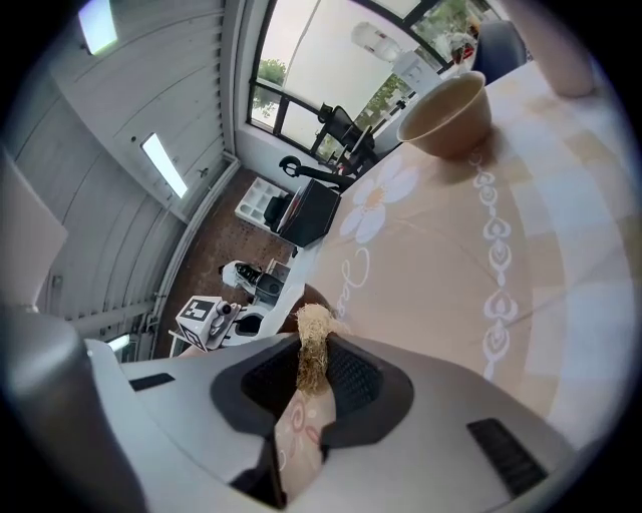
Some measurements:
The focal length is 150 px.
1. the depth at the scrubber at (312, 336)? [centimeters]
Roughly 9.8 cm.
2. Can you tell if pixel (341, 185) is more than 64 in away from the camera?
No.
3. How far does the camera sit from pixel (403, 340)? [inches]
Roughly 3.8 in.
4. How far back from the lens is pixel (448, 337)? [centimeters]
Roughly 7.0 cm.
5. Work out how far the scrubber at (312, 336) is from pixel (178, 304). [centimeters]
Roughly 375.5 cm.
